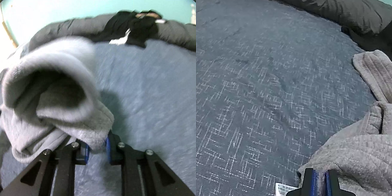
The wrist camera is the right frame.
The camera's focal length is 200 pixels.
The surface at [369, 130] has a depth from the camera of 23 centimeters.
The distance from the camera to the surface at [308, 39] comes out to 51 centimeters.
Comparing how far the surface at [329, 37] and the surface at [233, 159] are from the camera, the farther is the surface at [329, 37].
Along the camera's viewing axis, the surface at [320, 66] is 40 centimeters out.
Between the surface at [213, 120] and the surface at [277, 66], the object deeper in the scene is the surface at [277, 66].
